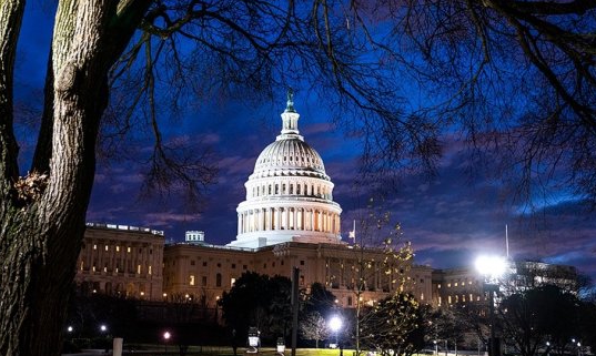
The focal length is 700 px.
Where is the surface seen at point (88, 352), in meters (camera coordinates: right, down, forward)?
(-19.11, 15.87, 63.53)

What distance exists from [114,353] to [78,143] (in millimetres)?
23751

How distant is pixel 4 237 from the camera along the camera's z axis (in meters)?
4.76

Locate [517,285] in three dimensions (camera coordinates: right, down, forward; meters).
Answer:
(19.32, 9.46, 61.76)

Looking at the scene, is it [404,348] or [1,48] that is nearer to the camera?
[1,48]

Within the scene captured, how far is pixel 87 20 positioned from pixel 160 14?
354 centimetres

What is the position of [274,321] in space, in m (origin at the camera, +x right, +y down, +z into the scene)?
(-2.64, 16.17, 79.04)

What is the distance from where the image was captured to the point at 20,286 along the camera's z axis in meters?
4.67

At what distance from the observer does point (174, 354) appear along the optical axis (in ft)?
194

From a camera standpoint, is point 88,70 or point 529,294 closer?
point 88,70

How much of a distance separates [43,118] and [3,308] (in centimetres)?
151

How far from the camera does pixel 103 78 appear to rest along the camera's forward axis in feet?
17.3

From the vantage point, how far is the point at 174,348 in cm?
7249

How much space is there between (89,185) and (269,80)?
4423 mm

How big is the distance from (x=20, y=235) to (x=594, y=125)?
229 inches

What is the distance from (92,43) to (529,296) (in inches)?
2147

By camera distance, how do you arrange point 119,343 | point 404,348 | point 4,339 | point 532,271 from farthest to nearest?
point 532,271 → point 404,348 → point 119,343 → point 4,339

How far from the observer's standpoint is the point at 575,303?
61.6 meters

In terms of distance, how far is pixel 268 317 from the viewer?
259ft

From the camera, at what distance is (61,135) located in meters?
4.92

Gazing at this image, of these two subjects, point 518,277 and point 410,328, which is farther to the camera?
point 518,277

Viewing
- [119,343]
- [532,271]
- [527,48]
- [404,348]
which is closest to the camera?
[527,48]

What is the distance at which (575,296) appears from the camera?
6282cm
